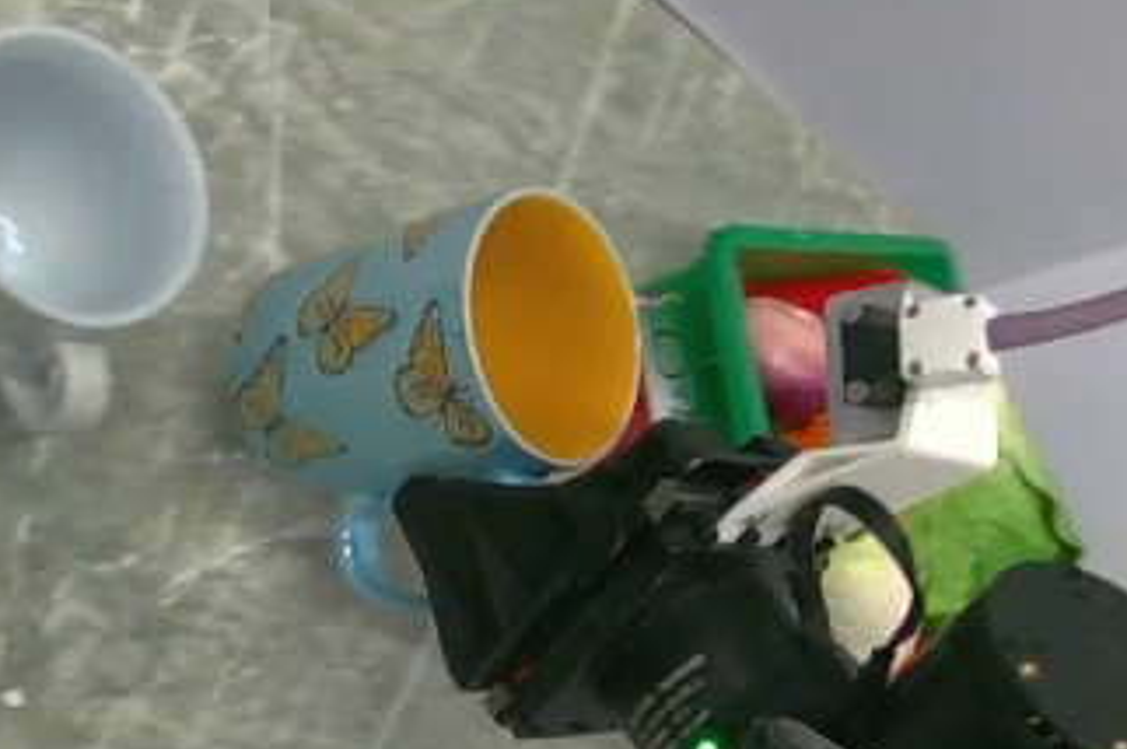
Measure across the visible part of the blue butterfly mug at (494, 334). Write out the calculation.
Physical span ≈ 12.9 cm
Opposite edges: (296, 482), (611, 248)
Span in pixels = √((611 − 296)² + (482 − 248)²) = 392 px
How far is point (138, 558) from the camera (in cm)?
49.1
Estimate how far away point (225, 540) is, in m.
0.518
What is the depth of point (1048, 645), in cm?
27.5
